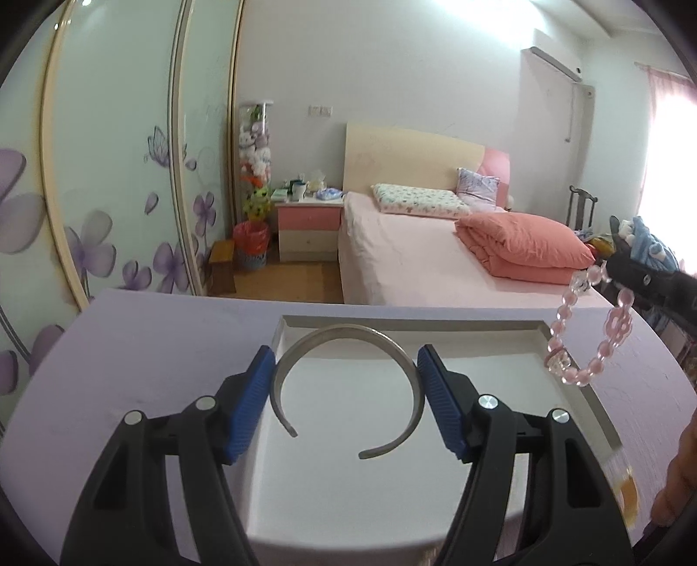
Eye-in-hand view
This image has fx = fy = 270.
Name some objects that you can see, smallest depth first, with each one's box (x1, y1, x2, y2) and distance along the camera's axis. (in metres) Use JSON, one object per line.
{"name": "white rectangular tray", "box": [236, 317, 621, 562], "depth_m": 0.148}
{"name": "pink folded quilt", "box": [456, 212, 594, 284], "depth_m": 0.998}
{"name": "bed", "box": [338, 124, 564, 308], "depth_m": 1.149}
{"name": "wooden stool", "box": [208, 240, 237, 295], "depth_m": 1.484}
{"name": "green patterned pillow", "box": [373, 184, 470, 220], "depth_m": 1.666}
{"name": "red trash bin", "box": [233, 220, 271, 271], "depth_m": 1.707}
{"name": "pink white nightstand", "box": [275, 197, 343, 262], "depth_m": 1.838}
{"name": "purple patterned pillow", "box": [457, 168, 500, 205], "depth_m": 1.905}

